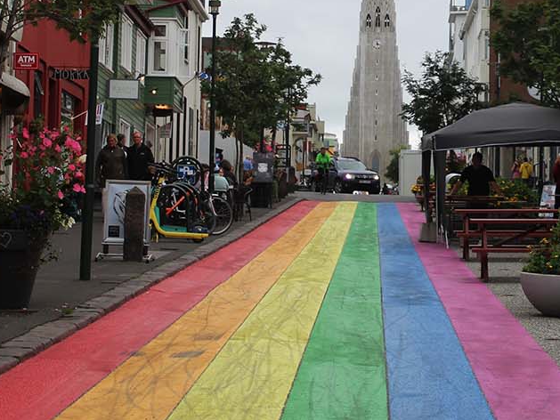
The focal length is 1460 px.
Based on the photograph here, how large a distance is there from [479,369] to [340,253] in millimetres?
13738

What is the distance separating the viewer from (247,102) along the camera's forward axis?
5410 centimetres

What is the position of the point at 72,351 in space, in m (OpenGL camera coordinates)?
(-1.66, -1.14, -11.95)

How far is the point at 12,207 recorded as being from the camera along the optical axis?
46.5ft

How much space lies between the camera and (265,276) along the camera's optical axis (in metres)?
19.6

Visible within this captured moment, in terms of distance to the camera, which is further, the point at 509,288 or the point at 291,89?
the point at 291,89

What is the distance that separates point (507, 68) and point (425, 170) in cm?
1835

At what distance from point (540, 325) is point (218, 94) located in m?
40.8

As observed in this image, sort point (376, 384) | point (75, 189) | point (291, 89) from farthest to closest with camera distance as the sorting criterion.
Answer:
point (291, 89)
point (75, 189)
point (376, 384)

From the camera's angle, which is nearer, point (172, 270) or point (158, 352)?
point (158, 352)

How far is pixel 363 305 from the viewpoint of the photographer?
16.0m

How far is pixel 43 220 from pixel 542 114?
1511 centimetres

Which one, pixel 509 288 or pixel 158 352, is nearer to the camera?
pixel 158 352

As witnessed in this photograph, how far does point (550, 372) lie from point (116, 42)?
129 feet

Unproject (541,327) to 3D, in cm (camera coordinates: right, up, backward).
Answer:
(250, -113, -1383)

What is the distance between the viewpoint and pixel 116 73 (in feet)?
164

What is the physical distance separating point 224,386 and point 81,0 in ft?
17.5

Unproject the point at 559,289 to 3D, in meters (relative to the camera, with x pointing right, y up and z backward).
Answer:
(2.80, -0.80, -14.49)

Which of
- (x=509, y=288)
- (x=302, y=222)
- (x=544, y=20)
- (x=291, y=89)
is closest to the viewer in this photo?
(x=509, y=288)

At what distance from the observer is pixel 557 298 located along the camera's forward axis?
14.5m

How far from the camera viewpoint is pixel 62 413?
920 cm

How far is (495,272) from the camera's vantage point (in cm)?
2064

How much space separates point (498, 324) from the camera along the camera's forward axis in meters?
14.2
